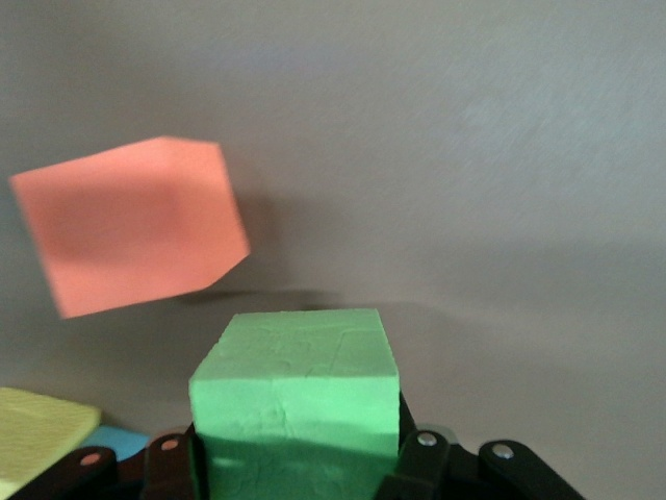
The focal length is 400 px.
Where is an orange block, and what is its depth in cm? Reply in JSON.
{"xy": [134, 238], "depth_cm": 15.0}
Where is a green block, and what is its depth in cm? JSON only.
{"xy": [297, 400], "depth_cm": 10.7}
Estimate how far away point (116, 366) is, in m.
0.23
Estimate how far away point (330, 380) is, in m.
0.11
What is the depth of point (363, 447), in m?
0.11
